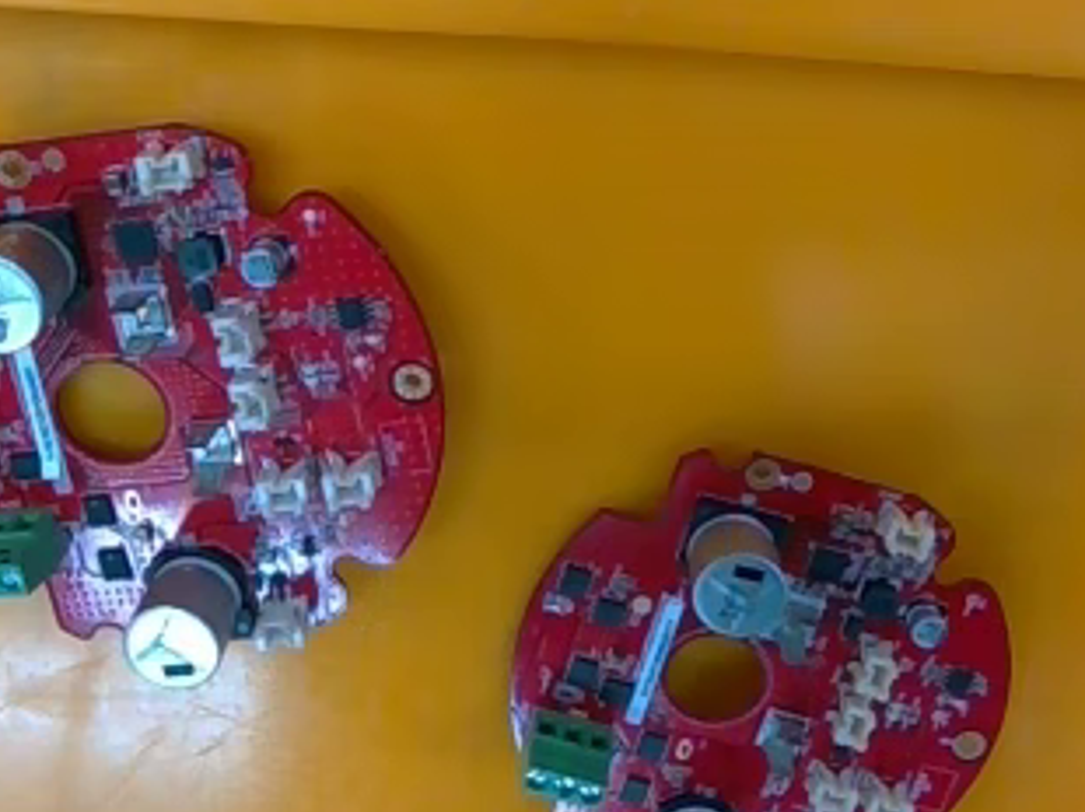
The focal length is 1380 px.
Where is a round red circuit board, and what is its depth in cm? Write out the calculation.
Location: (873, 698)
Edges: (534, 600), (989, 752)
Span in pixels = sqrt((989 - 534)**2 + (752 - 600)**2) = 480 px
Physical span ~ 9.1 cm
Depth = focal length * physical span / span in pixels = 1380 * 9.1 / 480 = 26.2 cm
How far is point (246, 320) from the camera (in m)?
0.214
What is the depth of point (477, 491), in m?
0.245
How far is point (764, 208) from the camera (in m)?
0.232
